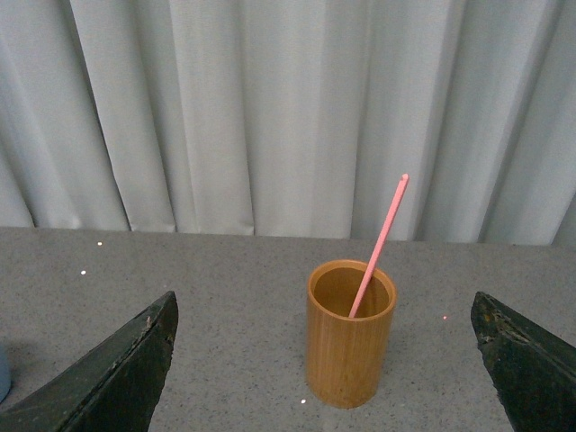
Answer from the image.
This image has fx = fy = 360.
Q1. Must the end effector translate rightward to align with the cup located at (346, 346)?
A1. Yes

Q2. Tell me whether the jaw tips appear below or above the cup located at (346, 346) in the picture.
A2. Above

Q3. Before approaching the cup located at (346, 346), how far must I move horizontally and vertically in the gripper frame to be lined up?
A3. 1.7 in right and 7.2 in down

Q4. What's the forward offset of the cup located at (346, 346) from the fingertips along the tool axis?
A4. About 5.5 in

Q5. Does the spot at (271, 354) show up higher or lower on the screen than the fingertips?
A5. Lower

